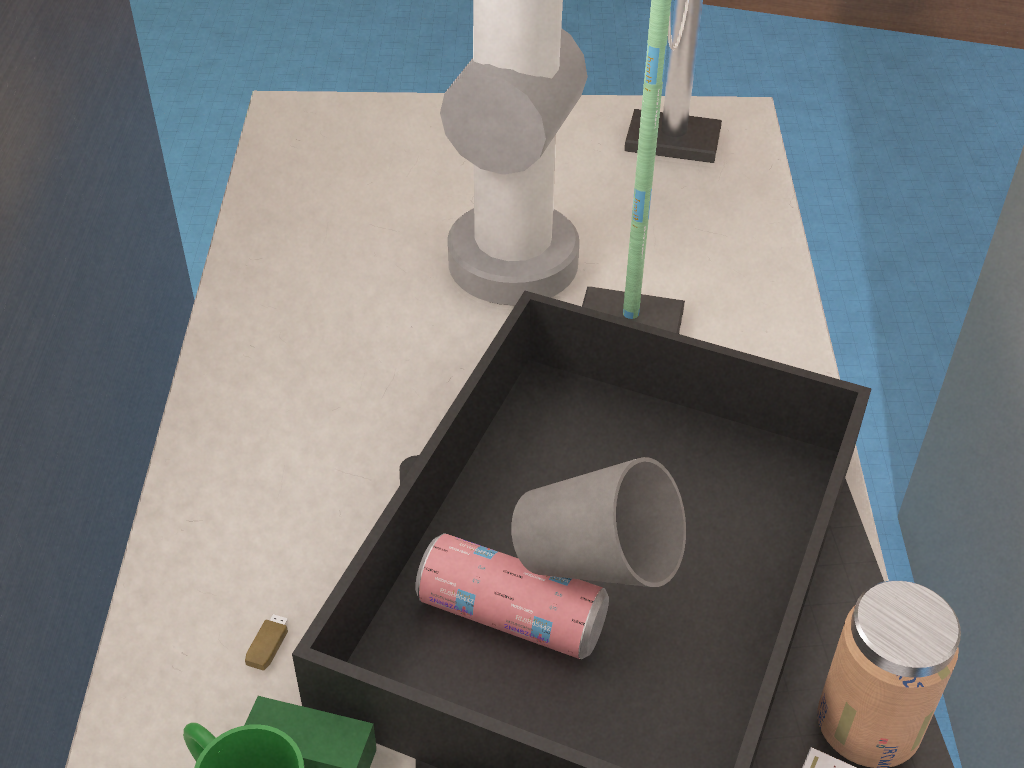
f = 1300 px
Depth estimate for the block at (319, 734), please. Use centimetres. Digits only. 86.3
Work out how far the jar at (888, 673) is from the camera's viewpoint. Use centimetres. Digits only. 81.1
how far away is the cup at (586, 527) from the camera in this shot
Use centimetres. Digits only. 85.7
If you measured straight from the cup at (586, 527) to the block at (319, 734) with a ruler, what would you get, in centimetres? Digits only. 22.4
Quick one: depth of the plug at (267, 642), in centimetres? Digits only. 94.4
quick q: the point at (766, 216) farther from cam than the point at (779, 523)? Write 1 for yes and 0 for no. 1
